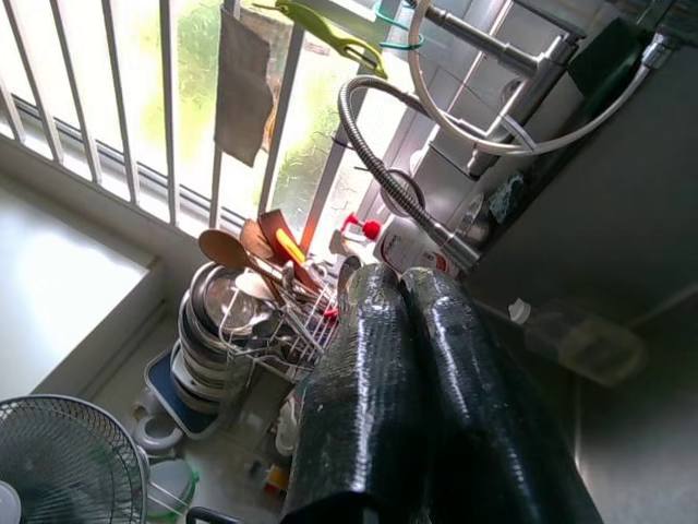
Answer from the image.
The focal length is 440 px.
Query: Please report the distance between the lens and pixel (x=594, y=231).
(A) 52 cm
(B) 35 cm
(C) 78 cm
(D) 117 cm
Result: A
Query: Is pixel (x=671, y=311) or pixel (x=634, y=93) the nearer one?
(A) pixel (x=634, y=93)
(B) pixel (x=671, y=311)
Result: A
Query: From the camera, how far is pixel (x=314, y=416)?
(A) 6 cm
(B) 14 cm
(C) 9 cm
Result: A
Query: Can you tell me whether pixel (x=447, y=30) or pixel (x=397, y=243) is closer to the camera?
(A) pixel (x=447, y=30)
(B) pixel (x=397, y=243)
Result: A
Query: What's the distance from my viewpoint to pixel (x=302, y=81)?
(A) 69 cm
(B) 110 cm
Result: A
